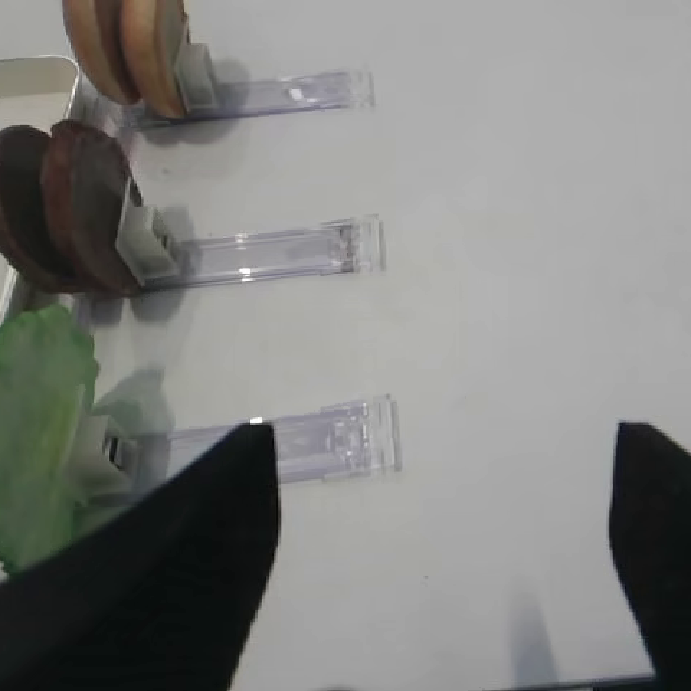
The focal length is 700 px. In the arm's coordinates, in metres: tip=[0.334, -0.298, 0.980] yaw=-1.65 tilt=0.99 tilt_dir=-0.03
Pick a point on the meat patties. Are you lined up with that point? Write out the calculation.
Meat patties: pixel (61, 209)
Spot straight below the gripper: (471, 670)
Error right in the image: about -0.187 m
Error up in the image: about 0.184 m
Image right, in the arm's axes = (cos(yaw), sin(yaw)) = (cos(-1.65), sin(-1.65)) = (-0.079, -0.997)
Image up, in the arm's axes = (-sin(yaw), cos(yaw)) = (0.997, -0.079)
Move = error right * image right + error up * image up = -0.187 * (-0.079, -0.997) + 0.184 * (0.997, -0.079) = (0.198, 0.172) m
Goal = tip + move = (0.334, -0.298) + (0.198, 0.172) = (0.532, -0.126) m
Distance to move = sqrt(0.198^2 + 0.172^2) = 0.262 m
Lined up (within 0.02 m)? 0.262 >= 0.02, so no
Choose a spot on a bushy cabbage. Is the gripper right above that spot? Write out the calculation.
Bushy cabbage: pixel (32, 418)
Spot straight below the gripper: (471, 670)
Error right in the image: about -0.168 m
Error up in the image: about 0.077 m
Image right, in the arm's axes = (cos(yaw), sin(yaw)) = (cos(-1.65), sin(-1.65)) = (-0.079, -0.997)
Image up, in the arm's axes = (-sin(yaw), cos(yaw)) = (0.997, -0.079)
Move = error right * image right + error up * image up = -0.168 * (-0.079, -0.997) + 0.077 * (0.997, -0.079) = (0.090, 0.161) m
Goal = tip + move = (0.334, -0.298) + (0.090, 0.161) = (0.424, -0.137) m
Distance to move = sqrt(0.090^2 + 0.161^2) = 0.184 m
Lined up (within 0.02 m)? 0.184 >= 0.02, so no
